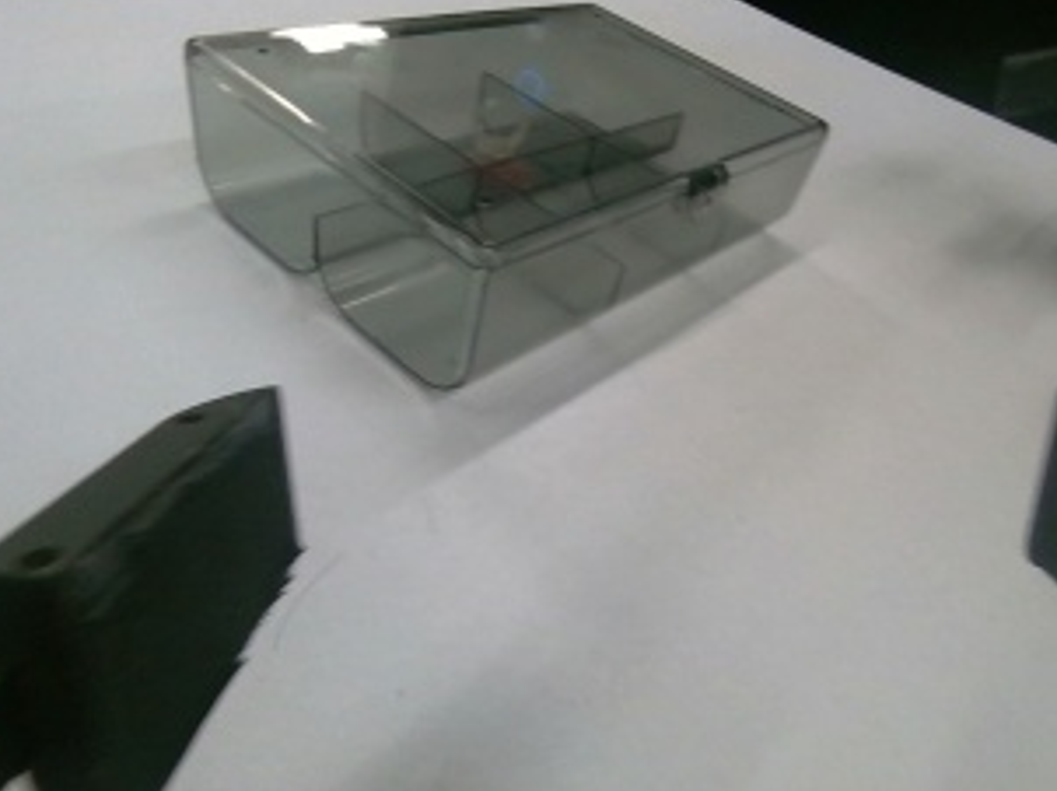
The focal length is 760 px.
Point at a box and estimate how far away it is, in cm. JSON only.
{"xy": [547, 166], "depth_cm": 26.8}
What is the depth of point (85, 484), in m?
0.07
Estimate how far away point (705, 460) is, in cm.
20.9
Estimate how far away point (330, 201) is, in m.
0.20
